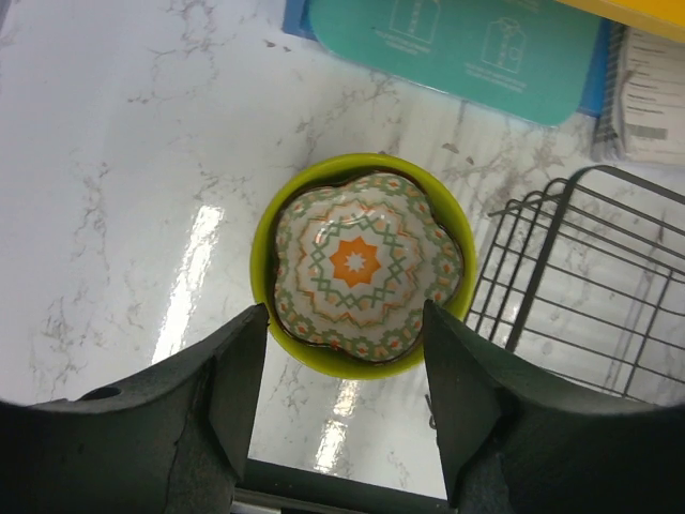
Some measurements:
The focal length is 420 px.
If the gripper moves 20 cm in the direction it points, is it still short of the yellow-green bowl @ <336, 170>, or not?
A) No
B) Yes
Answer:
A
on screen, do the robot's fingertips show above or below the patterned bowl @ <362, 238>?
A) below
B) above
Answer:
A
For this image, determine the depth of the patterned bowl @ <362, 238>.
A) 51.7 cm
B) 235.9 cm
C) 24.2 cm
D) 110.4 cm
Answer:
C
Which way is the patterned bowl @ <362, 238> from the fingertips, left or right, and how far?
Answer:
right by 1.0 cm
